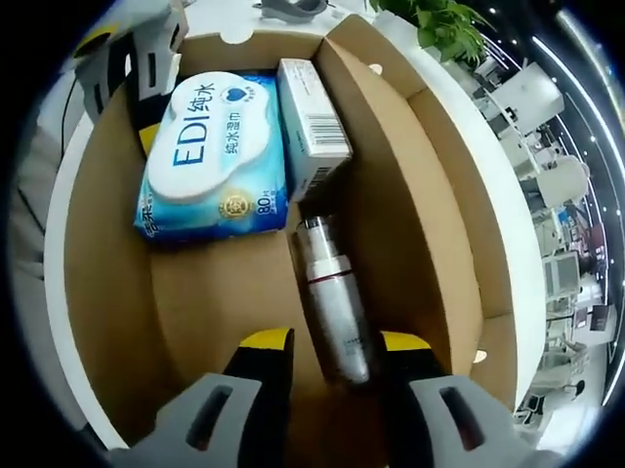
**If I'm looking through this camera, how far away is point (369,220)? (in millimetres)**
113 millimetres from the camera.

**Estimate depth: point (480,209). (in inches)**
7 inches, roughly.

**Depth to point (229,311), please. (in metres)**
Estimated at 0.12 metres.

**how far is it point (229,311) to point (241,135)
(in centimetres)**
About 11 centimetres apart.

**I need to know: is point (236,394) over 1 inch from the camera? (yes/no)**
yes

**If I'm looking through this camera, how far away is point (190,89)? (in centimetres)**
Roughly 9 centimetres from the viewpoint.

